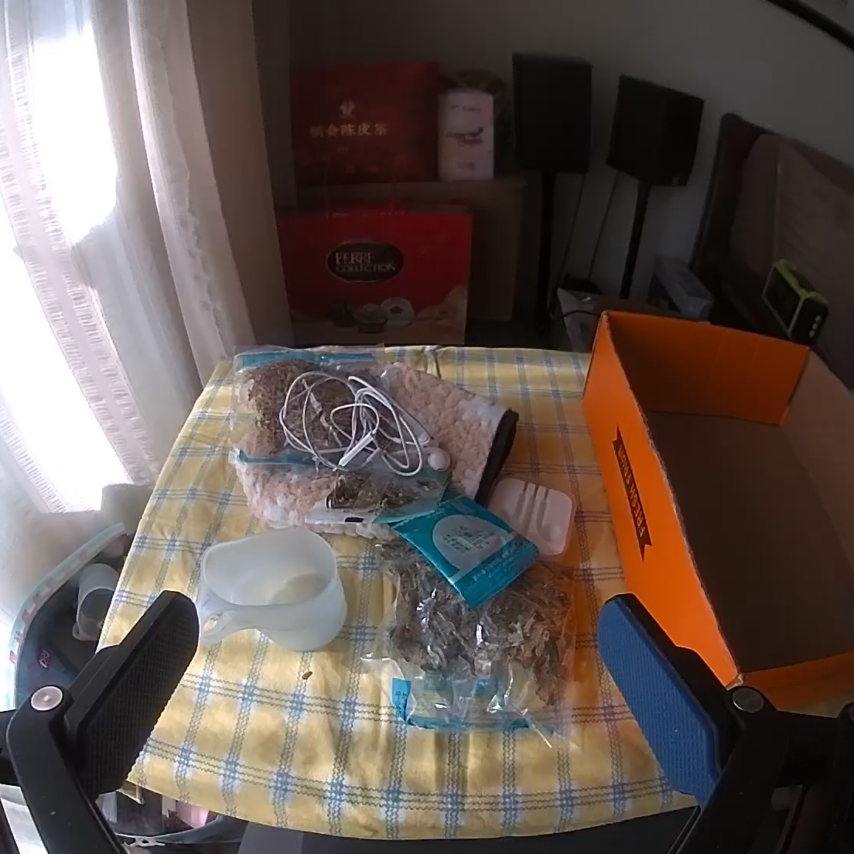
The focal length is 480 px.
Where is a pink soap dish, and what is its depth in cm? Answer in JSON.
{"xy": [532, 516], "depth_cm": 31.3}
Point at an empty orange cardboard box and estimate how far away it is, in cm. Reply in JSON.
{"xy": [780, 503], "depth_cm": 31.3}
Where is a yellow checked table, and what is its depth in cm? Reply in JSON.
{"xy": [277, 736], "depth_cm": 22.4}
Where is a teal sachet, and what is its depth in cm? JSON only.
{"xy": [467, 549], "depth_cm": 26.2}
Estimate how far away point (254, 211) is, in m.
0.491
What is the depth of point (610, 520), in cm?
31.8
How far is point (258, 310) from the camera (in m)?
0.538
